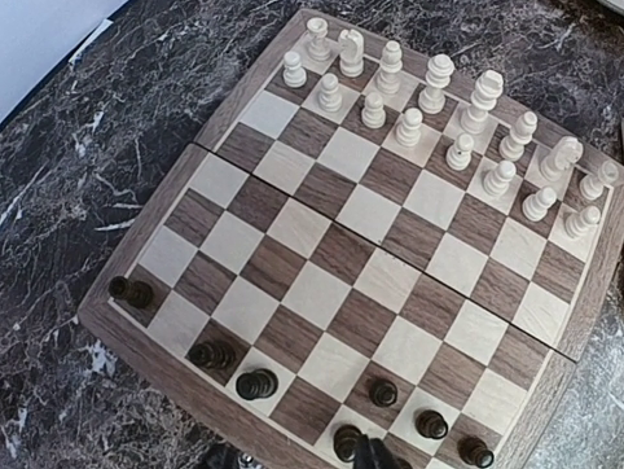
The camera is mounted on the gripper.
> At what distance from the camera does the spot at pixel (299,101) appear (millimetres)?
294 mm
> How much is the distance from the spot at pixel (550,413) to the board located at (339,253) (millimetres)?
162 mm
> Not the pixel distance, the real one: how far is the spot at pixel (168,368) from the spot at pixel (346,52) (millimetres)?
229 mm
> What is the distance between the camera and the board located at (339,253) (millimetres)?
262 mm
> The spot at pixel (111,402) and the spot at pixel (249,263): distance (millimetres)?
140 mm
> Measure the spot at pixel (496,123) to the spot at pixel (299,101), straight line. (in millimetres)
136 mm
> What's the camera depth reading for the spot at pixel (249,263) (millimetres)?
265 mm
